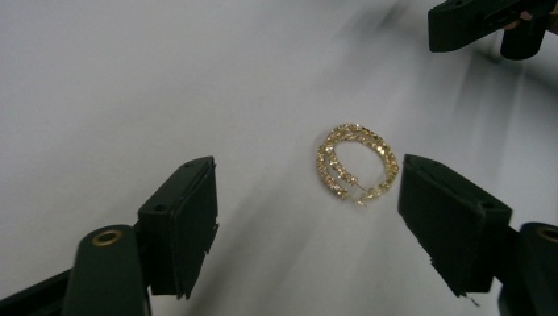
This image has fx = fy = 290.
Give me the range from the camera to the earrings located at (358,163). 0.162m
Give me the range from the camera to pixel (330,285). 0.126m
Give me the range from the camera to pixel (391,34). 0.235m
